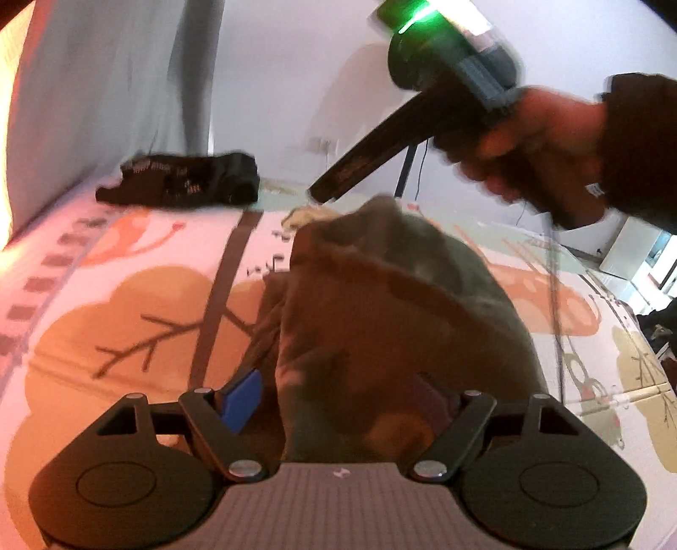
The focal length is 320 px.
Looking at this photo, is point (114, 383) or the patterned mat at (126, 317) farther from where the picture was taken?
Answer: Looks like the patterned mat at (126, 317).
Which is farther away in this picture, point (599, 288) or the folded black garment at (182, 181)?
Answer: That would be point (599, 288).
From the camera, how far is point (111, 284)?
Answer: I'd say 0.287 m.
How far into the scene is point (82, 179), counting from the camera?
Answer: I'd say 0.486 m.
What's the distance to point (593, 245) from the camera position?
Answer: Approximately 1.903 m.
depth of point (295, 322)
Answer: Maybe 0.219 m.
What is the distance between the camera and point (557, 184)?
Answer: I'd estimate 0.149 m.
